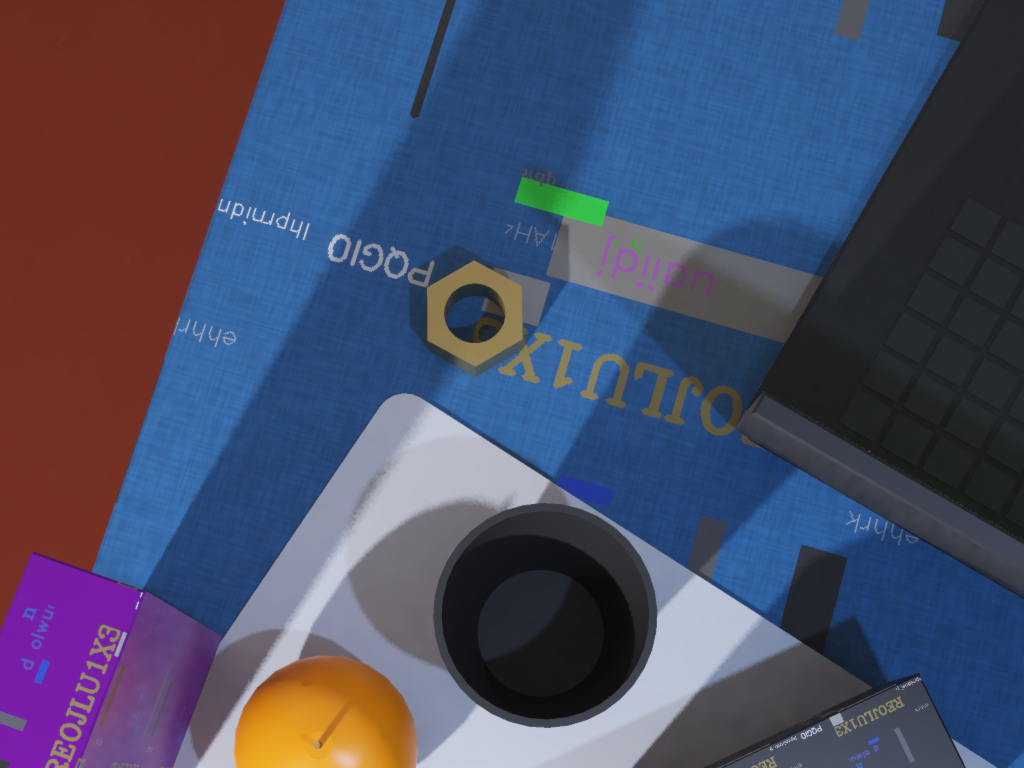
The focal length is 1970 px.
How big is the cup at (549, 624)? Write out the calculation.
Real span ≈ 8.0 cm
Edge pixels: (495, 515), (595, 715)
Span in the image = √((595 - 495)² + (715 - 515)²) = 224 px
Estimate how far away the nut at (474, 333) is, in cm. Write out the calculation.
Real span ≈ 4.7 cm
Edge pixels: (473, 261), (476, 376)
Span in the image = √((476 - 473)² + (376 - 261)²) = 115 px
Distance from the camera = focal length · real span / span in the image = 1970 · 4.7 / 115 = 80.5 cm
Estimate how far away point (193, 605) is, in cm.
79.4
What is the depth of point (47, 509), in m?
1.590
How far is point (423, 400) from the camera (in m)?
0.811
